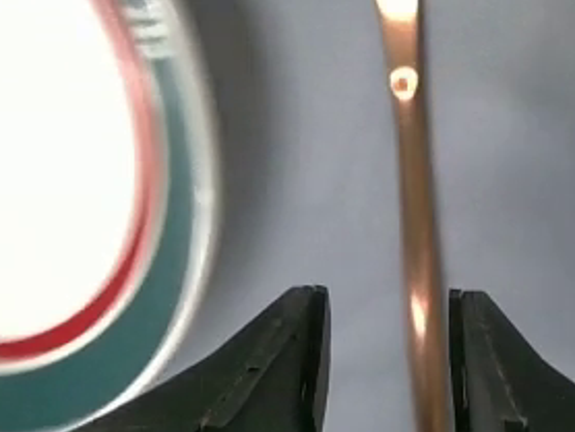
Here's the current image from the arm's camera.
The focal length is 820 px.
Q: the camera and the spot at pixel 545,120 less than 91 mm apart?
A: Nope.
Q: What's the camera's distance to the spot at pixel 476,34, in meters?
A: 0.176 m.
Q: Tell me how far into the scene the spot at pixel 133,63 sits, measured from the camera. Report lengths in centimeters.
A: 20.5 cm.
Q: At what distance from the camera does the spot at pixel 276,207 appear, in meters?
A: 0.212 m.
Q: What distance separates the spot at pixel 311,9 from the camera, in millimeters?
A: 188 mm.
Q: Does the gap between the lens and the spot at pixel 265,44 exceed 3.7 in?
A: Yep.
